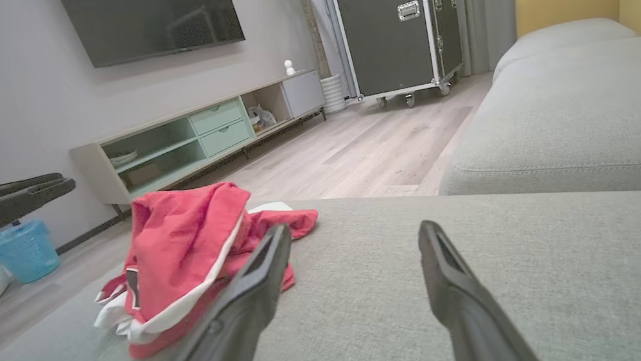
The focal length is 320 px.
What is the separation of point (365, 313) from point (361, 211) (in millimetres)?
186

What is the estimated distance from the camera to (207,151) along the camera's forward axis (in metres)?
2.203

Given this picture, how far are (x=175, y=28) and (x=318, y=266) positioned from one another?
2.509 m

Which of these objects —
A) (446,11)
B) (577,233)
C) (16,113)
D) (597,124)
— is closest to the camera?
(577,233)

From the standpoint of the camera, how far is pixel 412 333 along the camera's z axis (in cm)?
19.7

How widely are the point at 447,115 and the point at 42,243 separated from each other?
2376mm

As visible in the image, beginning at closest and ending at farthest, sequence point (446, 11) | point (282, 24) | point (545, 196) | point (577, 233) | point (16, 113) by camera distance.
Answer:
point (577, 233) → point (545, 196) → point (16, 113) → point (446, 11) → point (282, 24)

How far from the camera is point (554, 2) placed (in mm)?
2028

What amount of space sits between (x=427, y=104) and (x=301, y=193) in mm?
1513

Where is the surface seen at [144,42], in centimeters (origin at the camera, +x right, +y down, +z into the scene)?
(-110.6, -86.8, 216.3)

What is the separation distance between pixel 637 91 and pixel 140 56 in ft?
7.945

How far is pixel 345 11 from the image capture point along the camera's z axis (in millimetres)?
2577

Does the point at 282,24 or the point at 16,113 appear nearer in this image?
the point at 16,113

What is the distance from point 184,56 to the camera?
96.58 inches

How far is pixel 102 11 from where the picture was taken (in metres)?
1.976

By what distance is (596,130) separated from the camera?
446mm

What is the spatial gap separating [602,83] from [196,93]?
2.470 metres

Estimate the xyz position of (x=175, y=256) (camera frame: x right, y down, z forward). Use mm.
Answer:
(-122, 64, 273)

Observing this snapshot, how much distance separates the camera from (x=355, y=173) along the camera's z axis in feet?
5.332

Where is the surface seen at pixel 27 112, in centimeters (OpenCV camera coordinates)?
(-150.7, -35.0, 174.6)

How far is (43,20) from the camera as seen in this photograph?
5.968 ft

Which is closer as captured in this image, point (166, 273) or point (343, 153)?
point (166, 273)

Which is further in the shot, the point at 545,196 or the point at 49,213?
the point at 49,213
